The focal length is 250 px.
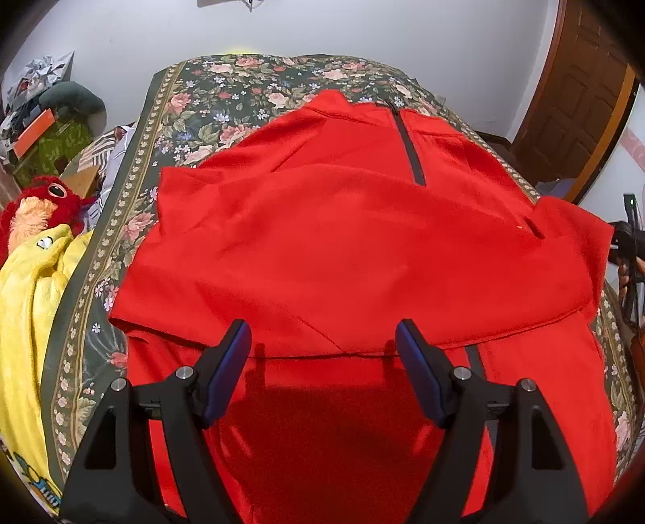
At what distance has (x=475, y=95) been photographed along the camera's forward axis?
48.82 inches

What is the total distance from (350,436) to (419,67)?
1.694 meters

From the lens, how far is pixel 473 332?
0.487 feet

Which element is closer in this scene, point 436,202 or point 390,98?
point 436,202

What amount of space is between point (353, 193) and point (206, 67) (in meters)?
0.497

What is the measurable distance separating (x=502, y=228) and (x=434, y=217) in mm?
85

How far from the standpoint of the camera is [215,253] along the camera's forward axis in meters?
0.188

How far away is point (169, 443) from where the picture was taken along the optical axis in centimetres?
4.2

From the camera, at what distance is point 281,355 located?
14.9 cm

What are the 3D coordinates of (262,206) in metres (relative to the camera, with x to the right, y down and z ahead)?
(-0.053, -0.047, 0.205)

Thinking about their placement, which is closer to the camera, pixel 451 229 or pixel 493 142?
pixel 451 229

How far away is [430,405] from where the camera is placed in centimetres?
6.9

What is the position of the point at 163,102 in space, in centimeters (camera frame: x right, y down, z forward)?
(-30.9, -30.7, 33.0)

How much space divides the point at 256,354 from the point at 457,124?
0.591m

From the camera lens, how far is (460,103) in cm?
130.7

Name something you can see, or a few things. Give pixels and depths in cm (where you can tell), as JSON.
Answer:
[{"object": "red plush toy", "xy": [40, 206]}, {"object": "wooden door", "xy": [585, 101]}, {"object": "floral bed cover", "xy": [226, 93], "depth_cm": 36.5}, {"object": "yellow blanket", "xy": [28, 302]}, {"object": "large red garment", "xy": [343, 242], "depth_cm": 18.9}]

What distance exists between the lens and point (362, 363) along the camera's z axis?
0.146 metres

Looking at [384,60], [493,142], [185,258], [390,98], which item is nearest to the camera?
[185,258]
